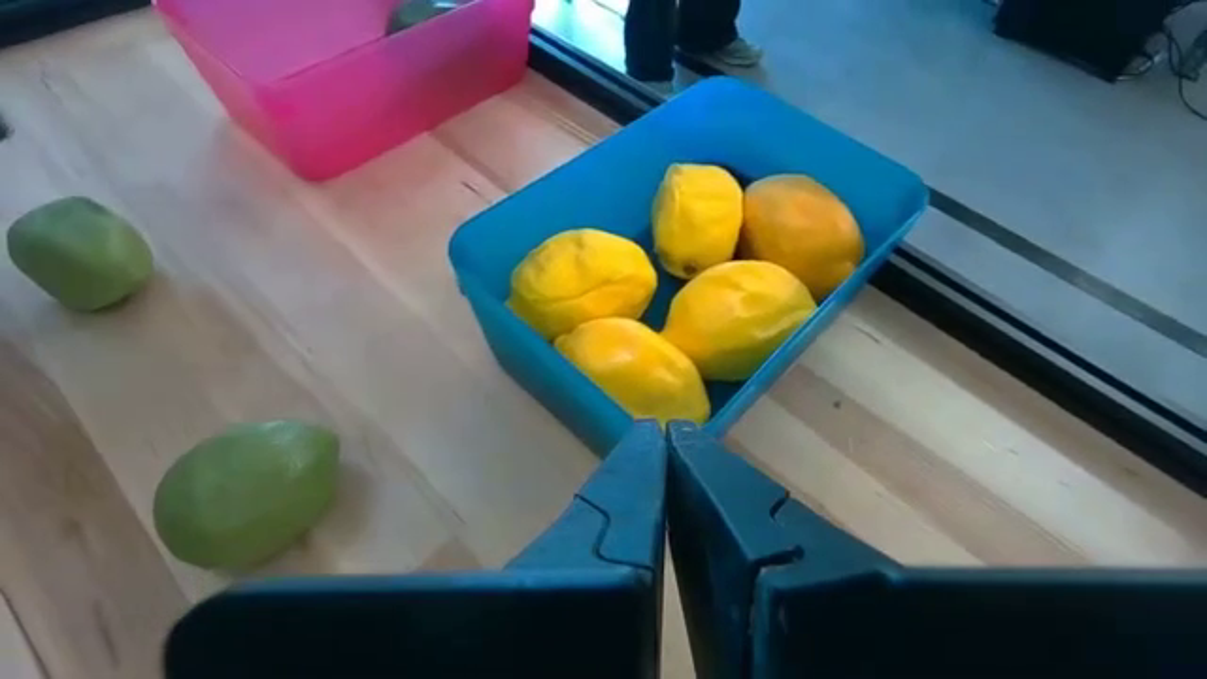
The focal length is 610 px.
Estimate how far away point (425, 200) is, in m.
0.343
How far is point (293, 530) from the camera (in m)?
0.216
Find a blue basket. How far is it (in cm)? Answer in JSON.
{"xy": [727, 125], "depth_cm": 32.2}
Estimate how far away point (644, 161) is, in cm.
30.1
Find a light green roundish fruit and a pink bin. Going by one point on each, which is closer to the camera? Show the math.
Light green roundish fruit: at (246, 493), depth ≈ 20.3 cm
Pink bin: at (332, 87), depth ≈ 32.8 cm
Comparison: 20.3 < 32.8
Answer: light green roundish fruit
